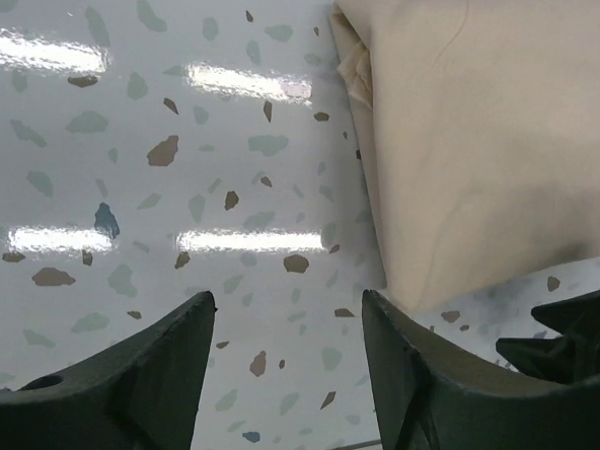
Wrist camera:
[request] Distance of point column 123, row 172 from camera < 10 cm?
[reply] Nope.
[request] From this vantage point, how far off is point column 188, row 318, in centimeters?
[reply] 11.5
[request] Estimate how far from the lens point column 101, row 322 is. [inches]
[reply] 9.6
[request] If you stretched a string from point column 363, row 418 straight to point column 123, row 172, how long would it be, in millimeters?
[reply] 272
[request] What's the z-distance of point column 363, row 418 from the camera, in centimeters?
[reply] 33.4
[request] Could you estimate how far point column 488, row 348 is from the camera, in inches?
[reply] 14.4
